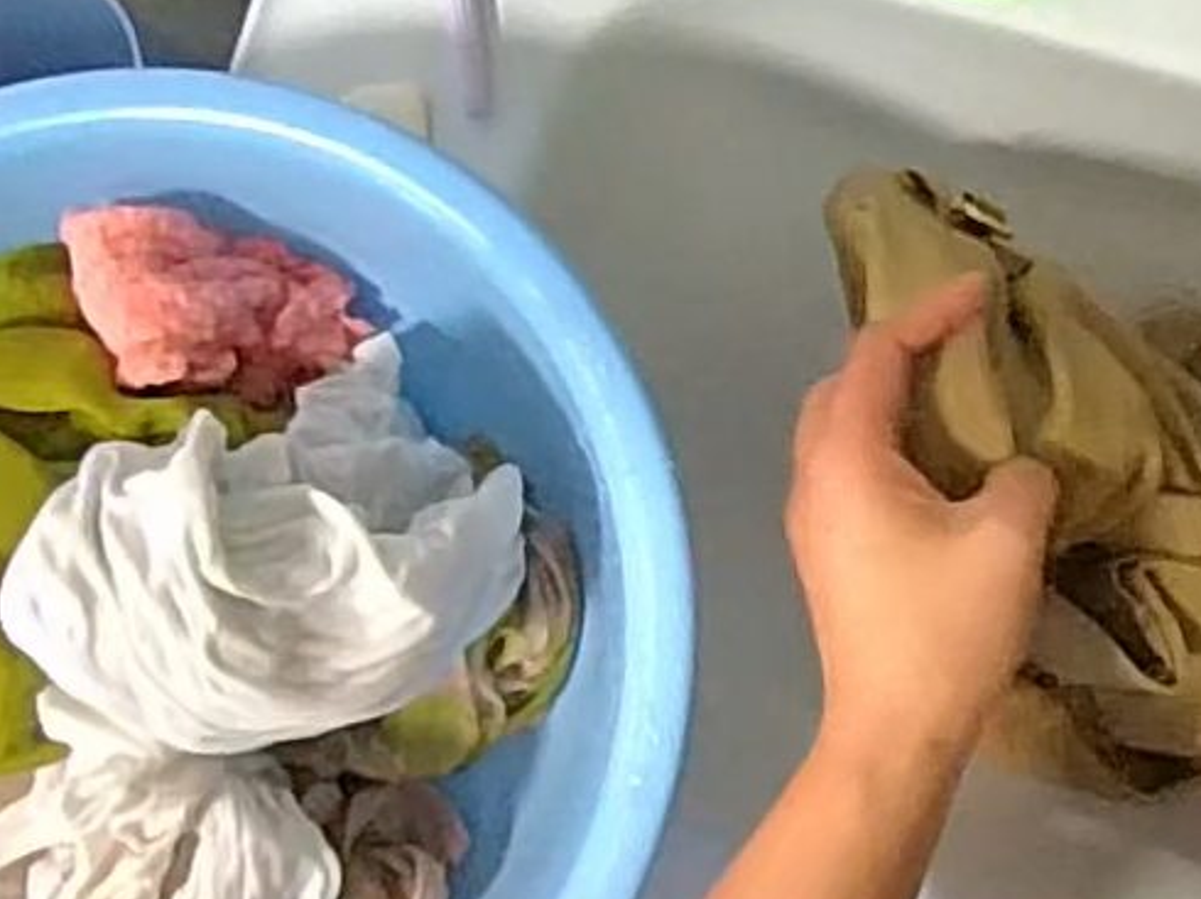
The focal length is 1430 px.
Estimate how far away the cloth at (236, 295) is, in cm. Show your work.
Edge pixels: (72, 291), (372, 328)
Real span: about 10.5 cm
Span in pixels = sqrt((372 - 72)^2 + (328 - 291)^2) = 302 px
Distance = focal length * real span / span in pixels = 1430 * 10.5 / 302 = 49.7 cm
